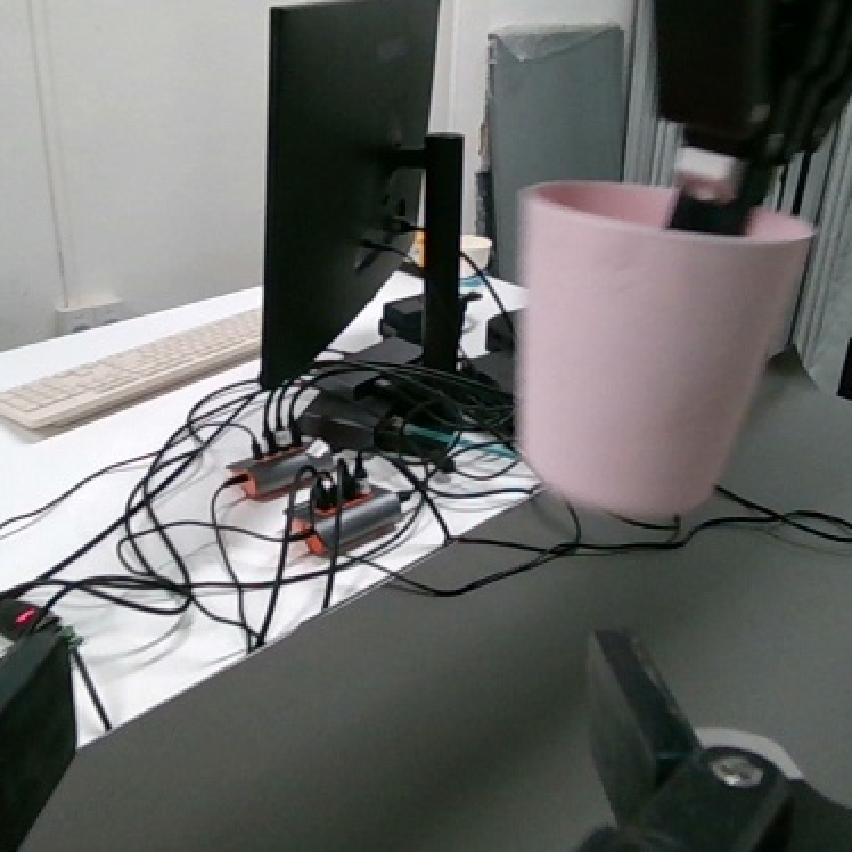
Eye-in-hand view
**Question:** Along the direction of approach, how far does the pink cup lie ahead of the tips in cm?
**Answer:** 16.5 centimeters

**Question:** I'm aiming for the pink cup: left or right from here?
**Answer:** right

**Question:** Using the camera on my hand, how far up or down is the pink cup from where I point in cm?
**Answer:** up: 6.0 centimeters

